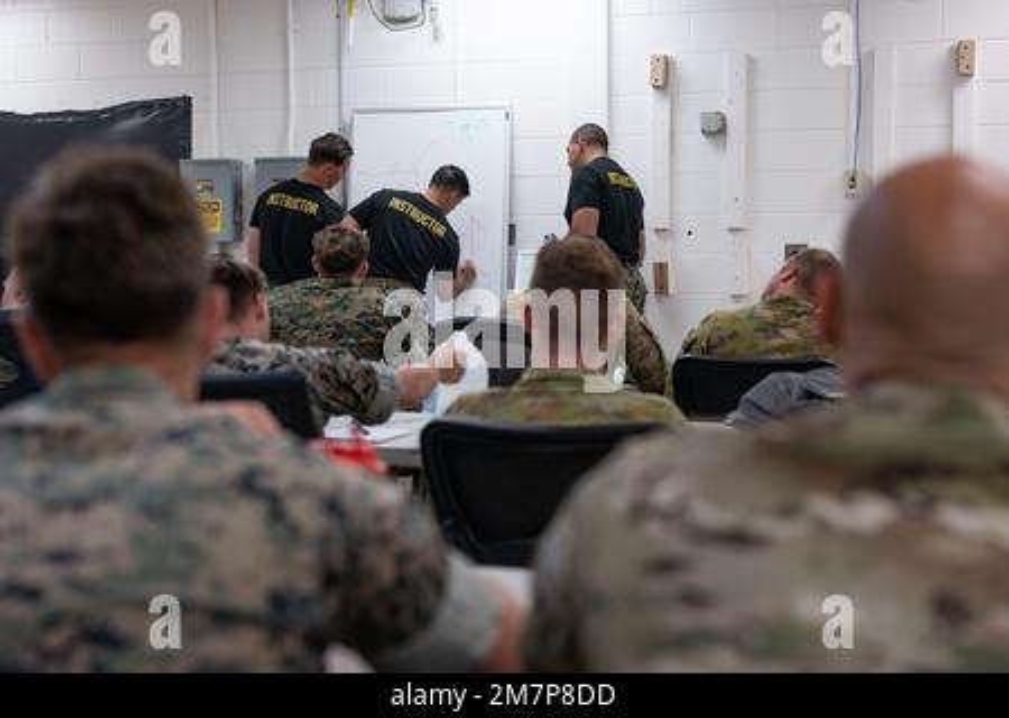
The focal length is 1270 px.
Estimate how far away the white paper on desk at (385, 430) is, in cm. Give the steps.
Endpoints: (324, 430), (427, 422)
Real size ≈ 24.1 cm
Apparent size = sqrt((427 - 324)^2 + (430 - 422)^2) = 103 px
Distance = focal length * real size / apparent size = 1270 * 24.1 / 103 = 297.2 cm
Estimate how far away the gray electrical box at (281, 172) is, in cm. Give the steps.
Endpoints: (252, 164), (305, 164)
Real size ≈ 29.1 cm
Apparent size = 305 - 252 = 53 px
Distance = focal length * real size / apparent size = 1270 * 29.1 / 53 = 697.3 cm
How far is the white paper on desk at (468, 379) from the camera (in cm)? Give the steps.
Endpoints: (463, 331), (426, 412)
Real size ≈ 25.3 cm
Apparent size = sqrt((463 - 426)^2 + (412 - 331)^2) = 89 px
Distance = focal length * real size / apparent size = 1270 * 25.3 / 89 = 361.0 cm
